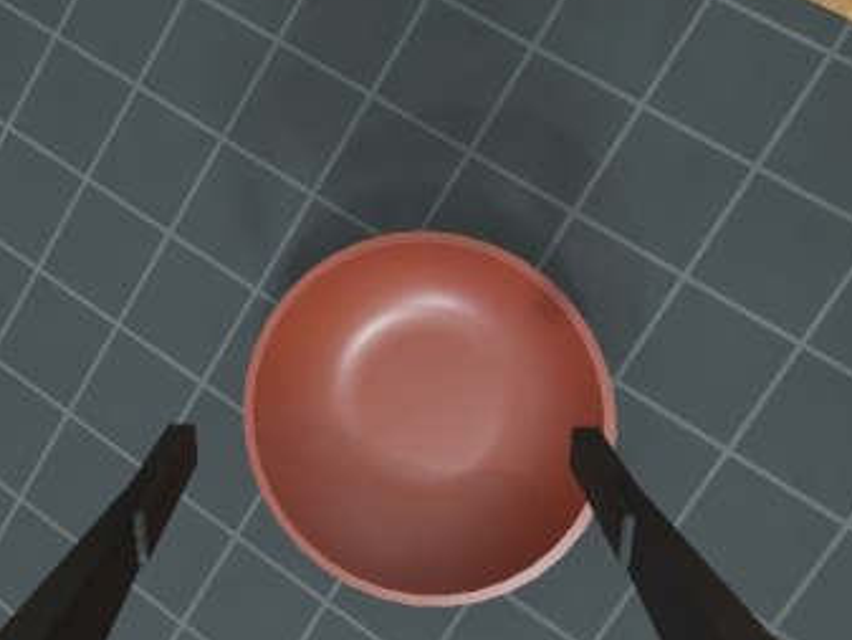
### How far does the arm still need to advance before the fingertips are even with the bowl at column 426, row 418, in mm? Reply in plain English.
The axial distance from the jaws to the bowl at column 426, row 418 is 64 mm.

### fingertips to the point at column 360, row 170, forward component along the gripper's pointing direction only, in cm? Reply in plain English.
To be level with the point at column 360, row 170, the gripper must still advance 9.3 cm.

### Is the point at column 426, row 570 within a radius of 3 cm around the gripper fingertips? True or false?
false

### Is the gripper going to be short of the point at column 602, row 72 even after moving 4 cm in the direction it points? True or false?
true

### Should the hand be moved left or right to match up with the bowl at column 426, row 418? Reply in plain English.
To reach the bowl at column 426, row 418, the hand has to go right.

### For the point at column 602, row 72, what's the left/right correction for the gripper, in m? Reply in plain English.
The sideways correction needed to align the end effector with the point at column 602, row 72 is 0.068 m to the right.

